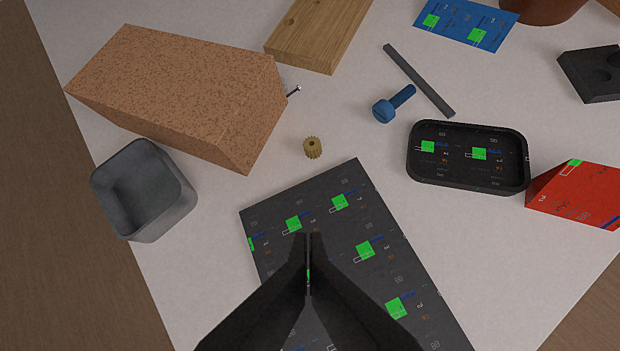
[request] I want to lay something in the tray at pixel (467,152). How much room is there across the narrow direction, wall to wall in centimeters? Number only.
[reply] 7
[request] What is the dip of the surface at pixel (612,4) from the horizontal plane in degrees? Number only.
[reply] 90
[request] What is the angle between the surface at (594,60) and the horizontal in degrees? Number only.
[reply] 0
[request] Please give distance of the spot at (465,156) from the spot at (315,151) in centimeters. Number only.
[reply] 18
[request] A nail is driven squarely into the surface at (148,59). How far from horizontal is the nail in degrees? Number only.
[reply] 90
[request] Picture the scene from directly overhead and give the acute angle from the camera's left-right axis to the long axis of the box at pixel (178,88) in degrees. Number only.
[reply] 24
